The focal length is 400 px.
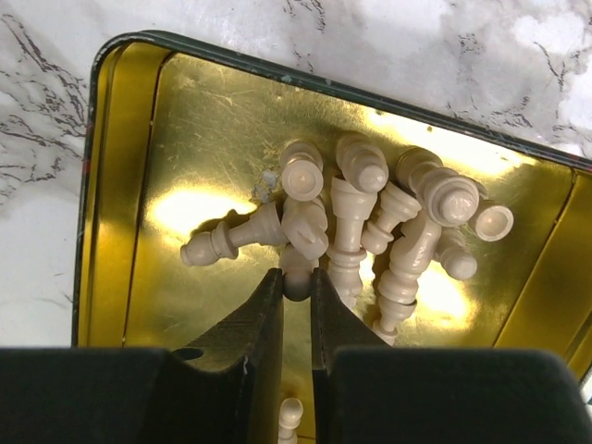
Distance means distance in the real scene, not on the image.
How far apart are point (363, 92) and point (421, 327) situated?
0.398ft

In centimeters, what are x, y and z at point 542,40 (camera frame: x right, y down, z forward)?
(9.2, -6.8, 14.4)

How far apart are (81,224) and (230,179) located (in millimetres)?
61

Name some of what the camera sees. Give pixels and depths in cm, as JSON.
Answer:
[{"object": "gold tray", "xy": [117, 185], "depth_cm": 13.5}]

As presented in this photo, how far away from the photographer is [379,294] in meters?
0.18

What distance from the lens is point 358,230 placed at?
0.15m

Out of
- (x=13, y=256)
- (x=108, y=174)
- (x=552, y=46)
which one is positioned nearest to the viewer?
(x=108, y=174)

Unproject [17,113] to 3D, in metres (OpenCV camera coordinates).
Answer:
(-0.106, -0.042, 0.159)

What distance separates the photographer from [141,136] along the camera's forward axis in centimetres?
15.0

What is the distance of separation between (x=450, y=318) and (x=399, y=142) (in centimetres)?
8.6

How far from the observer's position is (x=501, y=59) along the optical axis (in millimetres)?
147

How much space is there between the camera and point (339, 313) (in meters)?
0.10

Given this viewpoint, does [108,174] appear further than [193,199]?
No

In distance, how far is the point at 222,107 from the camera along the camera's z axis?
0.15 m

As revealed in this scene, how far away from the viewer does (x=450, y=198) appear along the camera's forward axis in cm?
11.2

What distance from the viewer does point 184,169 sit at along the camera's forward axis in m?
0.16

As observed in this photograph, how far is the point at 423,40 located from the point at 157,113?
0.10m

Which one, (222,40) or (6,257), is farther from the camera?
(6,257)
